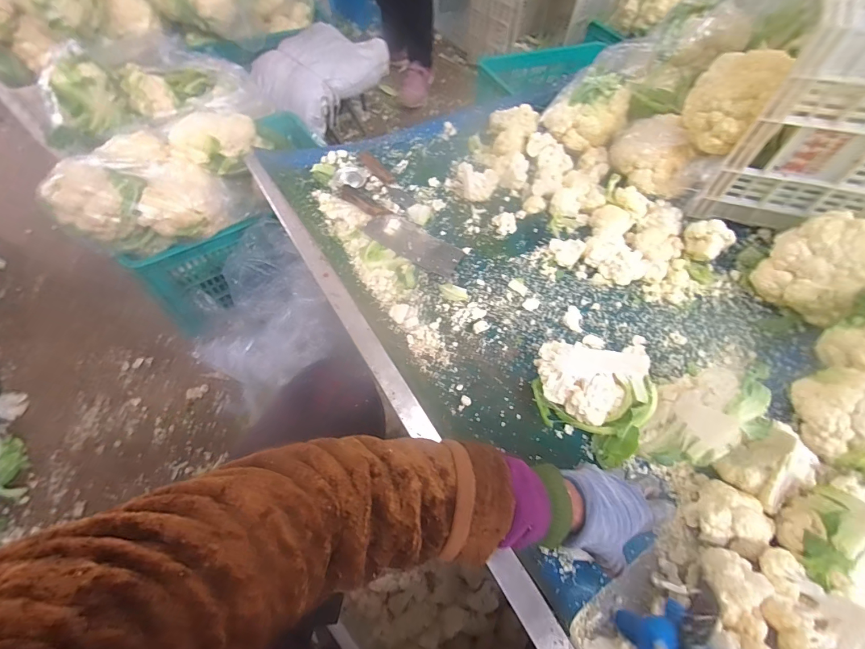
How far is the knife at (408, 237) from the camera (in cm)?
68.7
